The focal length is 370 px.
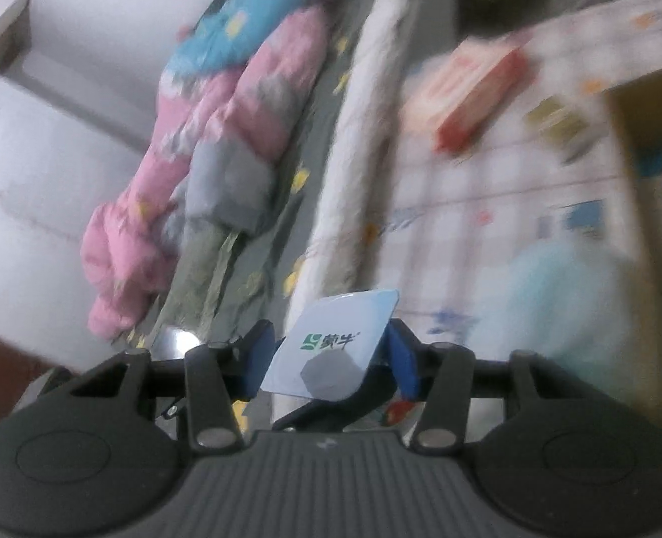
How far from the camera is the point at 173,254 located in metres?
1.29

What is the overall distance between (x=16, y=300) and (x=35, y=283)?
21.6 cm

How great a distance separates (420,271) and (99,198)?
3074 mm

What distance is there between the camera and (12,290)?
207.3 cm

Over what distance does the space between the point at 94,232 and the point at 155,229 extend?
32.4cm

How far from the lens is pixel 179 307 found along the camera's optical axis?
0.81m

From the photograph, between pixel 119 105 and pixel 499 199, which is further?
pixel 119 105

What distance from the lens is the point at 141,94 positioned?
3.09 m

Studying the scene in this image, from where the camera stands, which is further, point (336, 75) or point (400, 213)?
point (336, 75)

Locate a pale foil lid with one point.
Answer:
(336, 346)

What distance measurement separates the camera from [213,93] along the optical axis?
1246mm

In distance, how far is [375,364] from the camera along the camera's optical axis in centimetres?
12.2

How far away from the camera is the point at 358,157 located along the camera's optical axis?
558mm

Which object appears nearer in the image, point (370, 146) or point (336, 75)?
point (370, 146)

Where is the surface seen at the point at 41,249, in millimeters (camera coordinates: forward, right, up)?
(2274, -2284, 102)

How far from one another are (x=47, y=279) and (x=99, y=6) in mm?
2281

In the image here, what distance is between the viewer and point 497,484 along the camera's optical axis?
4.6 centimetres

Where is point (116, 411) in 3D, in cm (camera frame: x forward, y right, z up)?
(6.0, -4.2, -2.9)
